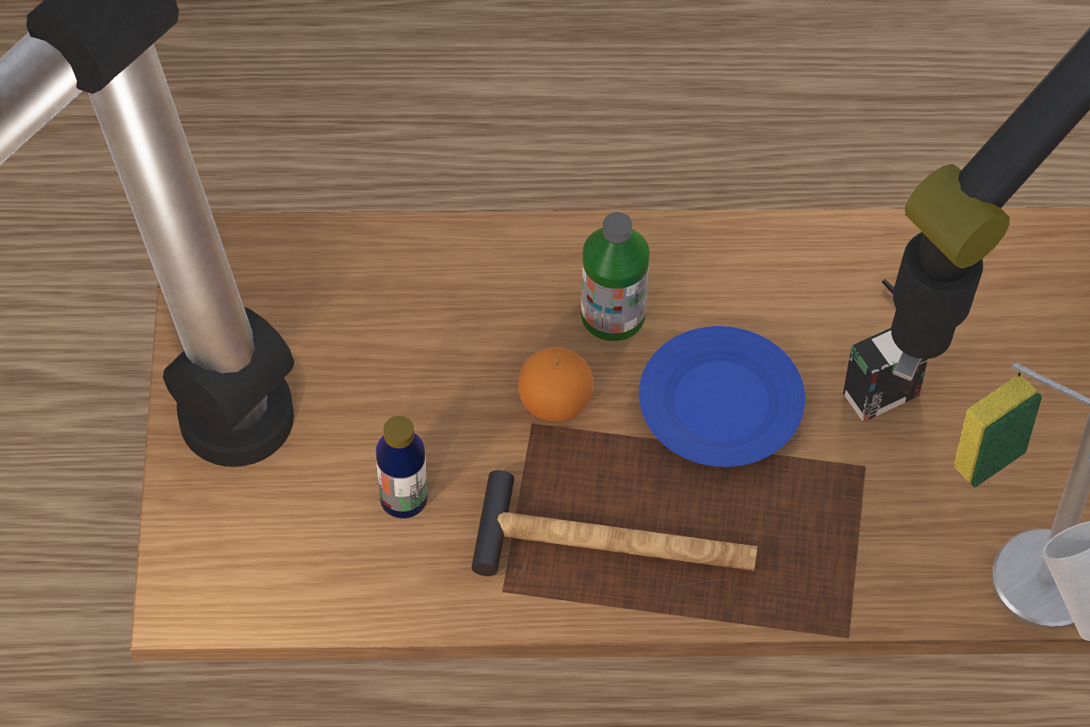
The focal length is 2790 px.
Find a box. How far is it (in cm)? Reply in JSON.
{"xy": [877, 377], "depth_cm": 285.9}
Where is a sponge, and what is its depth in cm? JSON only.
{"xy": [997, 430], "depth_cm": 253.9}
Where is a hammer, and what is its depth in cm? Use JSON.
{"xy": [588, 535], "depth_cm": 282.3}
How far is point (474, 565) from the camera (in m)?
2.809
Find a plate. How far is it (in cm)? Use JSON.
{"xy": [721, 396], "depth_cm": 293.8}
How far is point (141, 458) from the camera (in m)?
3.885
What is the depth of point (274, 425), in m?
2.879
